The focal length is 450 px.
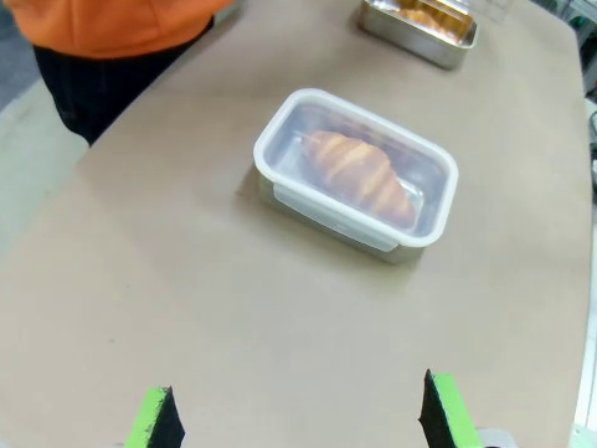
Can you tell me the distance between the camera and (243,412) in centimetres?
34.1

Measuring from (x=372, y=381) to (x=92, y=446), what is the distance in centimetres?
24.7

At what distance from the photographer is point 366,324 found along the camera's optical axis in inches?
15.86

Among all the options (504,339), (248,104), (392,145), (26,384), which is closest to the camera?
(26,384)

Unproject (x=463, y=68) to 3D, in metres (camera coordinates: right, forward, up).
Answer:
(0.260, 0.657, 0.253)

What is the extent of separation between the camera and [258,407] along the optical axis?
0.345m

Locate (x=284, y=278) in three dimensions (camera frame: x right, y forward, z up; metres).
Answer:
(-0.013, 0.412, -0.050)

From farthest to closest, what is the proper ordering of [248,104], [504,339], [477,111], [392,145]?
[477,111] → [248,104] → [392,145] → [504,339]

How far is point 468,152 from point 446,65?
16.8 centimetres

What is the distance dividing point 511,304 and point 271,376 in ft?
0.894

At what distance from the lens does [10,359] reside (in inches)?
12.69

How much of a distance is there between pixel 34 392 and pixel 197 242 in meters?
0.204

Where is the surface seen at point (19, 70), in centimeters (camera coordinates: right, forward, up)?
(-117.7, 158.4, 68.9)

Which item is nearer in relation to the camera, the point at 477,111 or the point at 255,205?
the point at 255,205

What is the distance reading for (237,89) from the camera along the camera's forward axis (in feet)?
1.743

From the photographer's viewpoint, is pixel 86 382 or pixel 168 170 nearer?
pixel 86 382

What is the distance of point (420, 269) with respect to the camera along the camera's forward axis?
1.459ft

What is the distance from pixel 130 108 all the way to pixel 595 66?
6.423ft

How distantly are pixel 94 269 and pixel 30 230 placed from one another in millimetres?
86

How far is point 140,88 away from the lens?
57.0 cm

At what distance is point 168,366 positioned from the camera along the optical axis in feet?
1.146

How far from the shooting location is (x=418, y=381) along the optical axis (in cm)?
38.2
